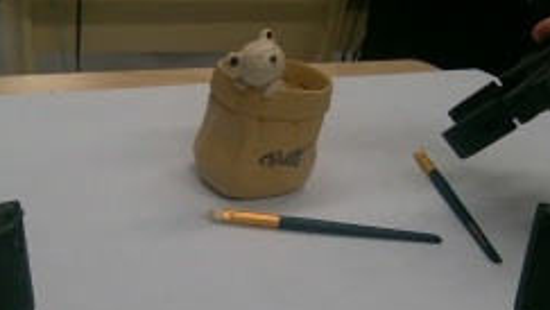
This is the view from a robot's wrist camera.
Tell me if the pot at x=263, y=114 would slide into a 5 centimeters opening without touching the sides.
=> no
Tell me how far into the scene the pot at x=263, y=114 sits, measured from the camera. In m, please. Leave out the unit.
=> 0.29
